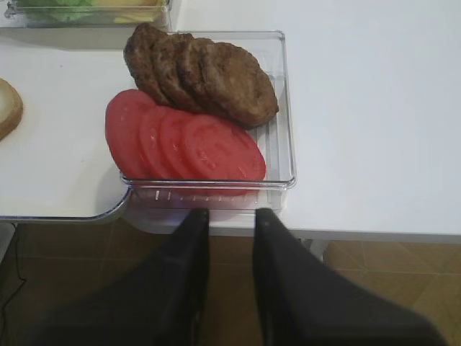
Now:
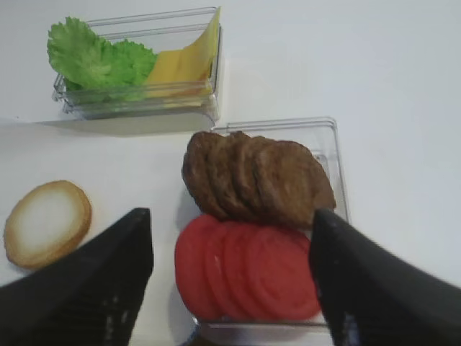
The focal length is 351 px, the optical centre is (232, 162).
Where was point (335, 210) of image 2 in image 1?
[277, 114]
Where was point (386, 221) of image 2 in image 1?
[325, 129]
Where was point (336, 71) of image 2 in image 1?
[288, 14]
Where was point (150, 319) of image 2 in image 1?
[76, 205]
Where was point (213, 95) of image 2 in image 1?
[166, 8]
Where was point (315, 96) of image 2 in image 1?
[267, 31]
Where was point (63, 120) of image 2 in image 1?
[5, 26]
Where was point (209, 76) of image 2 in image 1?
out of view
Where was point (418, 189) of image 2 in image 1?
[356, 105]
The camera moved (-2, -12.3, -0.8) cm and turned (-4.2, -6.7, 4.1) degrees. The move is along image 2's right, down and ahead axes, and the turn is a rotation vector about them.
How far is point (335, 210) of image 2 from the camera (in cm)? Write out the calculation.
In image 1: (277, 114)
Lens distortion: small
With the camera's turn undone = (277, 114) rotated by (4.2, 6.7, -4.1) degrees = (316, 81)
Parallax in y = 81 - 210 = -129 px
Pixels from centre = 81 - 162 = -81 px
Depth = (focal length * move down - pixels from centre * move ahead) / parallax = (351 * (-12.3) - (-81) * (-0.8)) / (-129) = (-4317.3 - 64.8) / (-129) = -4382.1 / (-129) = 34.0 cm
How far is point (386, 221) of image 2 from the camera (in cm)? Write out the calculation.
In image 1: (325, 129)
Lens distortion: small
With the camera's turn undone = (325, 129) rotated by (4.2, 6.7, -4.1) degrees = (368, 93)
Parallax in y = 93 - 221 = -128 px
Pixels from centre = 93 - 162 = -69 px
Depth = (focal length * move down - pixels from centre * move ahead) / parallax = (351 * (-12.3) - (-69) * (-0.8)) / (-128) = (-4317.3 - 55.2) / (-128) = -4372.5 / (-128) = 34.2 cm
